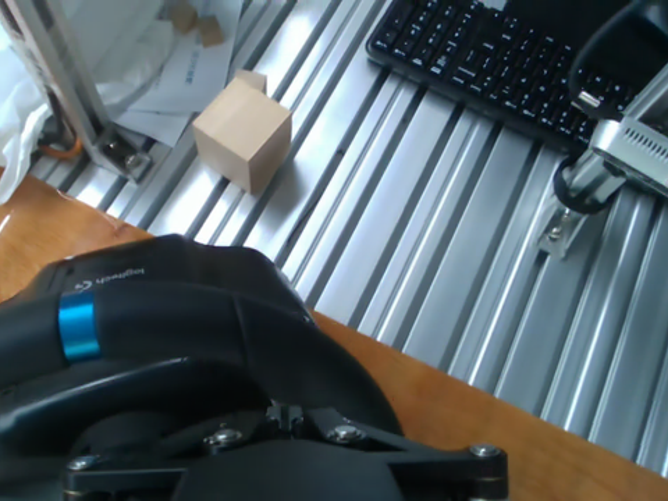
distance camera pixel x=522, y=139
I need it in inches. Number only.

23.9

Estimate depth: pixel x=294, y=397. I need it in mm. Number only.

269

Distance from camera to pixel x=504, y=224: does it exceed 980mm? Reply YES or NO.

NO

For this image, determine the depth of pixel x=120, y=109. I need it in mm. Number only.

569

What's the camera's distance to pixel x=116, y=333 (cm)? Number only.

23.6

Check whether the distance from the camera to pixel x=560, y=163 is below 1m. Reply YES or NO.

YES

